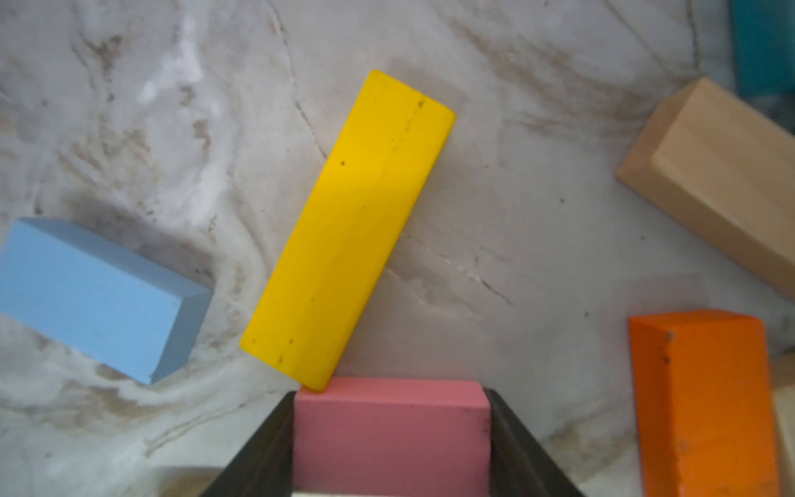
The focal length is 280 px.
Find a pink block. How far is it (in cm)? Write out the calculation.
Position in the image: (387, 437)
Edges: (294, 434), (489, 440)
Span in pixels = √((489 - 294)² + (440 - 434)²) = 195 px
Physical span ≈ 5.8 cm
Depth = focal length · physical span / span in pixels = 280 · 5.8 / 195 = 8.3 cm
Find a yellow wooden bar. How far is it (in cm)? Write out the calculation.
Position in the image: (390, 142)
Edges: (303, 210), (390, 252)
Span in pixels = √((390 - 303)² + (252 - 210)²) = 97 px
Physical span ≈ 2.9 cm
Depth = focal length · physical span / span in pixels = 280 · 2.9 / 97 = 8.4 cm
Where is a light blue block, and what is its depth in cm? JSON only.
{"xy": [84, 290], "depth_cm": 8.7}
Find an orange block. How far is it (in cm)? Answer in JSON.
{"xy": [699, 354], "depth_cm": 8.1}
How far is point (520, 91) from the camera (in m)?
0.096
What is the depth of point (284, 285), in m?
0.085
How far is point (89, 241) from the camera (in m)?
0.094
